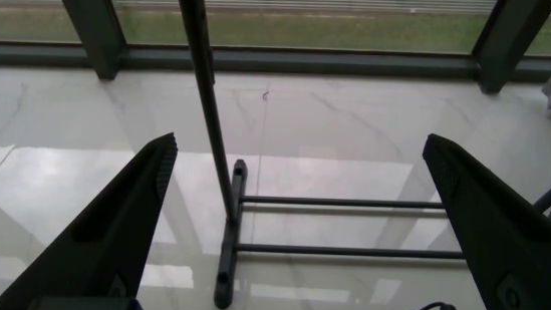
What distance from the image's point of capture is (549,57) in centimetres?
132.1

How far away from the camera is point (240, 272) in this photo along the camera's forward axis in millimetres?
799

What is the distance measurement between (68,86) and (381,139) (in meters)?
1.201

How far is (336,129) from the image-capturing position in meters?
1.125

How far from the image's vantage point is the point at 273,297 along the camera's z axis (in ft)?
2.503

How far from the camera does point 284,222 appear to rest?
89.0cm

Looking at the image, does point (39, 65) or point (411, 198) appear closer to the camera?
point (411, 198)

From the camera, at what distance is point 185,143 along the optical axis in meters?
1.071

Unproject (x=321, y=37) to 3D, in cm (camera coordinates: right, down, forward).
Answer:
(18.5, -47.4, 130.6)

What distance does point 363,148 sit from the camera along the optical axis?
106.8cm

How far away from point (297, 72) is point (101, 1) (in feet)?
2.564

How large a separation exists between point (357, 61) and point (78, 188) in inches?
42.62

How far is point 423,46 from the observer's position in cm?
132.2

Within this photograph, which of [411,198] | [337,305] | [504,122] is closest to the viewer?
[337,305]

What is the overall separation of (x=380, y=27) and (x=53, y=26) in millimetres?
1324

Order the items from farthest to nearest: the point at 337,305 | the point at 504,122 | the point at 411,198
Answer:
the point at 504,122 > the point at 411,198 > the point at 337,305

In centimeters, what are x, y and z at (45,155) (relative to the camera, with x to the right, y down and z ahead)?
(-74.1, 0.0, 103.1)

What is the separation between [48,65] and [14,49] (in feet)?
0.509

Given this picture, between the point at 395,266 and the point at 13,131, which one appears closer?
the point at 395,266

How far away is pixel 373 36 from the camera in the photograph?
4.252 feet

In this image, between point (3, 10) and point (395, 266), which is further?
point (3, 10)

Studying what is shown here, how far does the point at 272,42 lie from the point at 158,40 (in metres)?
0.478

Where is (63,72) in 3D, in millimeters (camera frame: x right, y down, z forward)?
(-877, -341, 1319)
